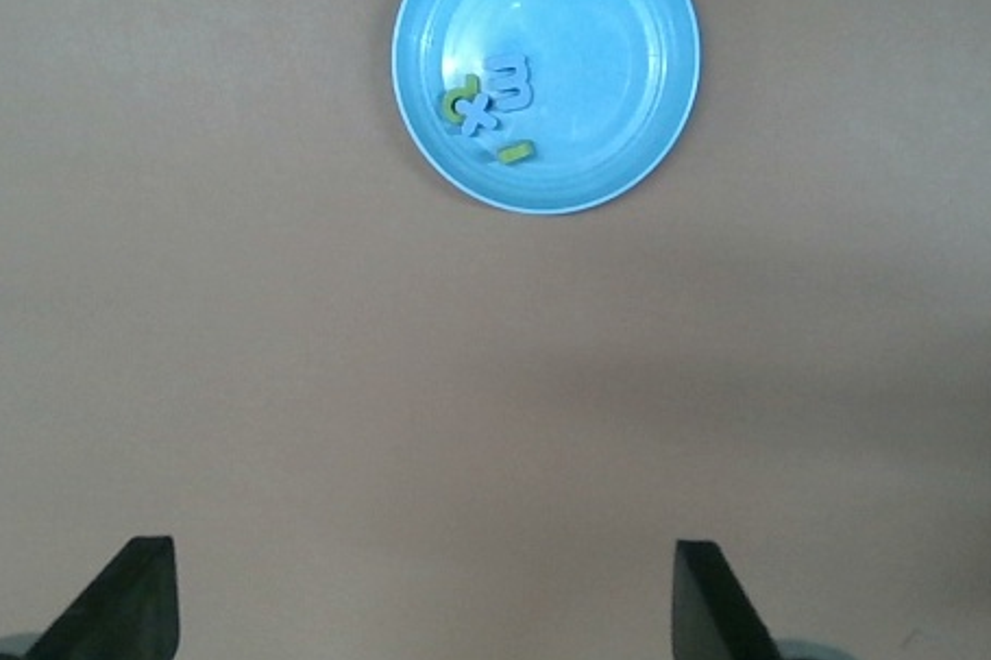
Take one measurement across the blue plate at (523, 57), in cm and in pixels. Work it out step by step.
Real span ≈ 20.1 cm
Edges: (393, 57), (700, 57)
Apparent span = 700 − 393 = 307 px
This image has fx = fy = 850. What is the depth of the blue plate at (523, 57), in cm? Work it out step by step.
Distance = focal length × real span ÷ apparent span = 850 × 20.1 ÷ 307 = 55.7 cm
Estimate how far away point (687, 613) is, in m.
0.14
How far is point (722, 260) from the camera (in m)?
0.59
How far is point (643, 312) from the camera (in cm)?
59.9
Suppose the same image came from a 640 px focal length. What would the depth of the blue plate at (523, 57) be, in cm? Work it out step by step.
Distance = focal length × real span ÷ apparent span = 640 × 20.1 ÷ 307 = 41.9 cm
